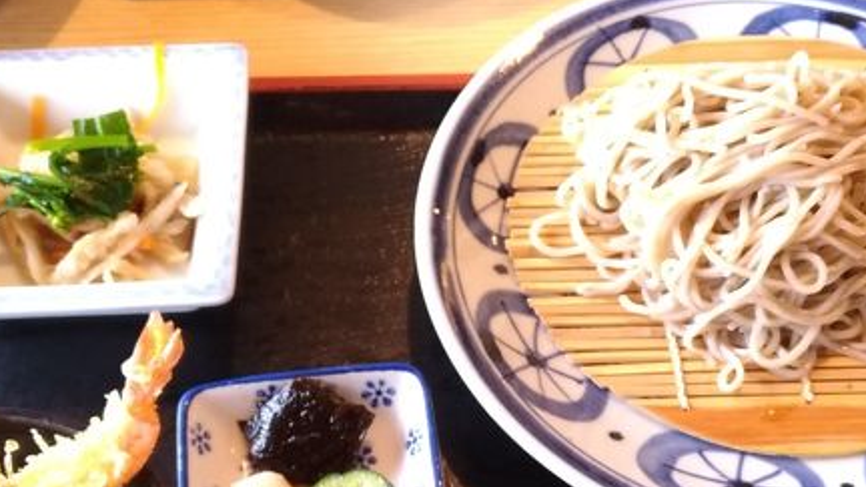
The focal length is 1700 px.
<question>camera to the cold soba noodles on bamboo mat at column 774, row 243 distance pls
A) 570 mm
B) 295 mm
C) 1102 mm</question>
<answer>A) 570 mm</answer>
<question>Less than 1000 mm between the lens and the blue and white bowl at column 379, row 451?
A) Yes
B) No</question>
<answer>A) Yes</answer>
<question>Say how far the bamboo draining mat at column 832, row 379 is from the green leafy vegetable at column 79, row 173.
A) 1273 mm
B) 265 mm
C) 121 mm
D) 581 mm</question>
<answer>B) 265 mm</answer>
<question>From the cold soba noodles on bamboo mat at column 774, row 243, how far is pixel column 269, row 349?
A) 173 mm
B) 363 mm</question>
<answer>A) 173 mm</answer>
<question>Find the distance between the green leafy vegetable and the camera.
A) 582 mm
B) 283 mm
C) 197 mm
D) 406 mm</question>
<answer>A) 582 mm</answer>
